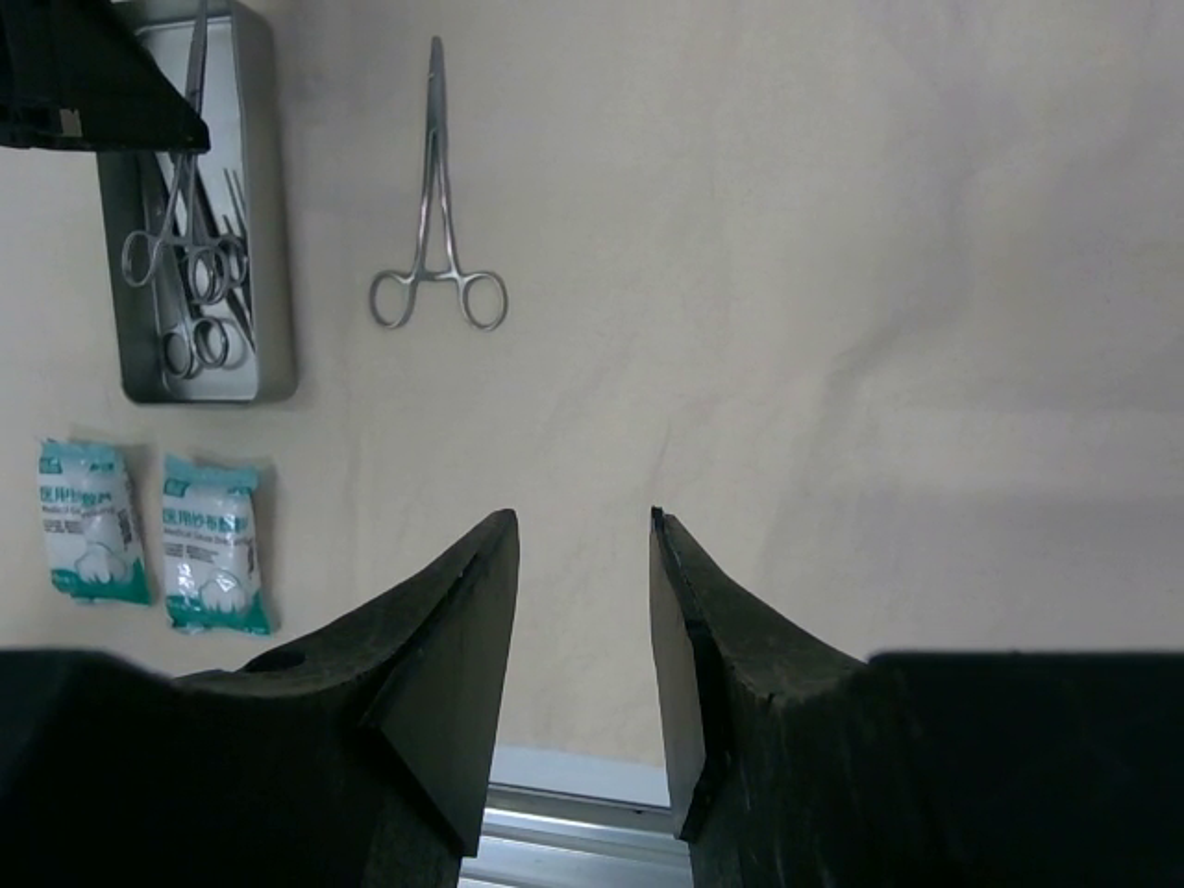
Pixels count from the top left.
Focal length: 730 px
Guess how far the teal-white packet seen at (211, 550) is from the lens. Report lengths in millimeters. 391 mm.
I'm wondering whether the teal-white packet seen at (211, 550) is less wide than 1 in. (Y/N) N.
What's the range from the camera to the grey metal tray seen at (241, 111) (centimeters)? 35.8 cm.
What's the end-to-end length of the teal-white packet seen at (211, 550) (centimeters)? 9.0 cm.
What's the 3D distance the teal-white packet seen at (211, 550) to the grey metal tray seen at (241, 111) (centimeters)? 22.8 cm.
